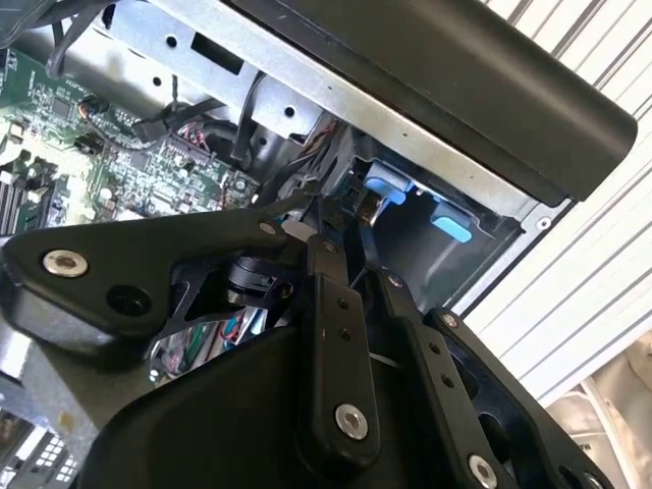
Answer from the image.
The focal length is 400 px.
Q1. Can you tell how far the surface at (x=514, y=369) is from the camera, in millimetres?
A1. 411 mm.

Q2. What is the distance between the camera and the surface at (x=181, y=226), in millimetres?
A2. 91 mm.

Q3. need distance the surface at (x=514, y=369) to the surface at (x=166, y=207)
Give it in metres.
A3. 0.368 m.

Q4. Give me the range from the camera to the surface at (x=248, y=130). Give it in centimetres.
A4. 20.1 cm.

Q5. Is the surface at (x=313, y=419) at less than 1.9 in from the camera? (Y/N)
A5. N.

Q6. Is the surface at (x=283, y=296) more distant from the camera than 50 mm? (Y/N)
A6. Y.

